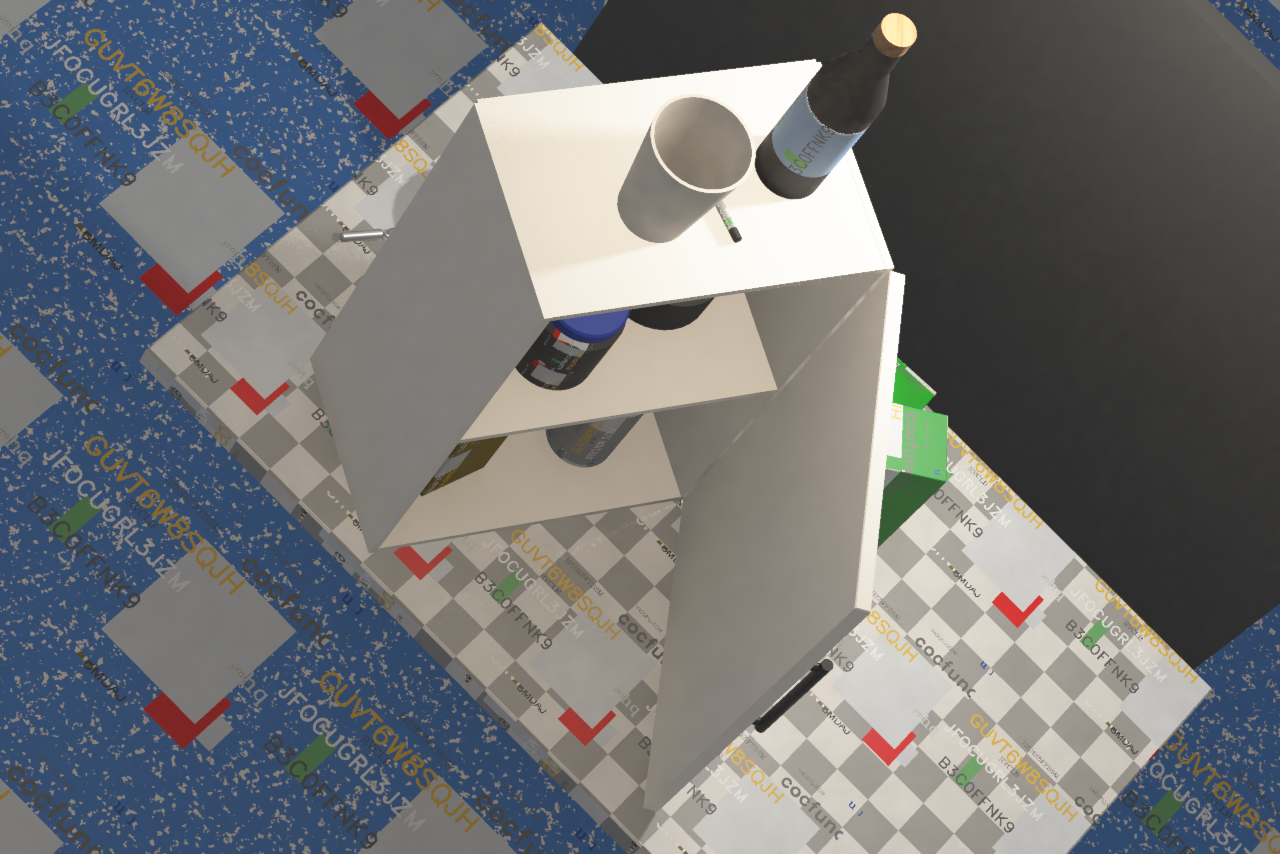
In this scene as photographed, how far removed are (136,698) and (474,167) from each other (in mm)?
1323

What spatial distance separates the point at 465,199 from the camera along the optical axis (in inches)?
125.75

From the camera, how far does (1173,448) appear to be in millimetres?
3959

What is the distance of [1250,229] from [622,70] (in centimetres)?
79.3

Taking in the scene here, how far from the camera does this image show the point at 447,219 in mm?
3233

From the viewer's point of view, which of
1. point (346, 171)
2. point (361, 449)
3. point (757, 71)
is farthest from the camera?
point (346, 171)

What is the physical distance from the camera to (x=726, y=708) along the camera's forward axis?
10.930 feet

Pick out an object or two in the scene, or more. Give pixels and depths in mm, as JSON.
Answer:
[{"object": "bottle", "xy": [832, 112], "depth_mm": 3103}]

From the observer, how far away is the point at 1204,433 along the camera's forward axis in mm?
3913

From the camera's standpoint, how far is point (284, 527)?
4464 millimetres

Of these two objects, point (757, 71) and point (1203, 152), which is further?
point (1203, 152)

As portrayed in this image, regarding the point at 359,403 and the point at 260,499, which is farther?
the point at 260,499

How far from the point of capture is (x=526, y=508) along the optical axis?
356.9cm

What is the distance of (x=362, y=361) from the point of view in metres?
3.449

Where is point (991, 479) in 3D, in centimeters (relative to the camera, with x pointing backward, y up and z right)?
(-377.1, -5.1, 34.0)

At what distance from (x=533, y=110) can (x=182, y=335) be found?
1.697ft

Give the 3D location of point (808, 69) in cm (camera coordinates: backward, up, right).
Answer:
(-328.2, 30.1, 14.2)

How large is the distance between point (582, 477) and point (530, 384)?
0.908ft
